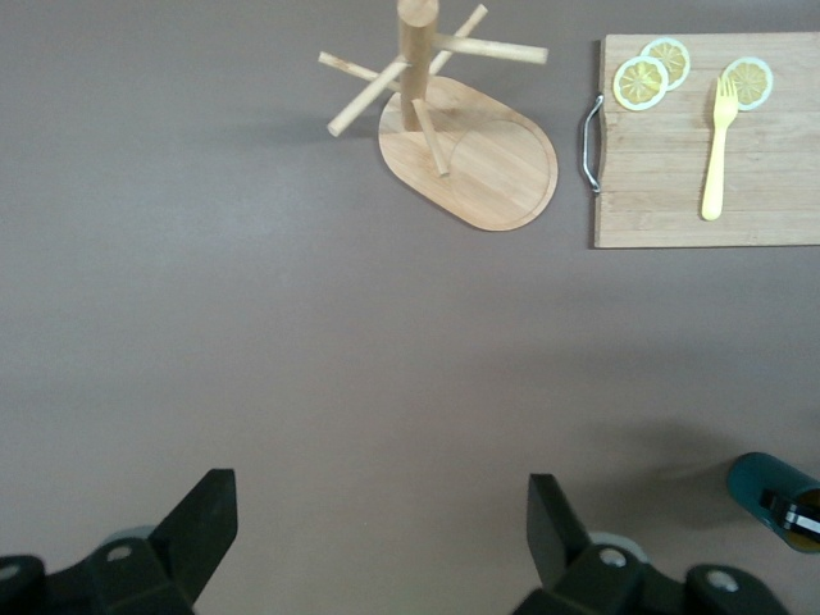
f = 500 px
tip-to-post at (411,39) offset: Right: 9 millimetres, up: 224 millimetres, forward: 173 millimetres
